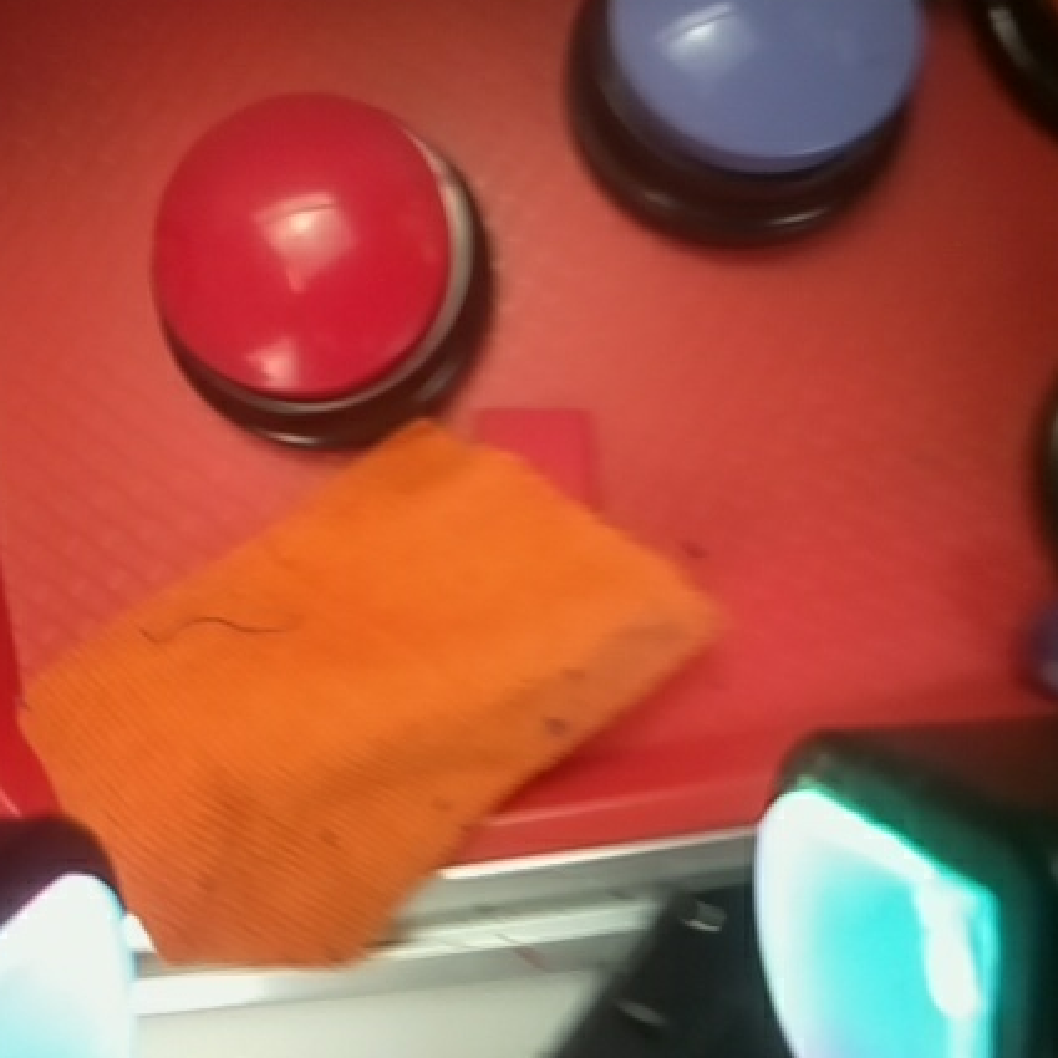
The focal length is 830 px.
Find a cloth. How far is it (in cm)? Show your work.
Position in the image: (364, 685)
Opposite edges: (267, 529), (473, 832)
Size in pixels = sqrt((473 - 267)^2 + (832 - 529)^2) = 366 px
Actual size ≈ 9.2 cm
Depth = focal length * actual size / size in pixels = 830 * 9.2 / 366 = 20.9 cm
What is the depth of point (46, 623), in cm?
22.5
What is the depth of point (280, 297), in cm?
18.9
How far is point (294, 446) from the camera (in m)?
0.217
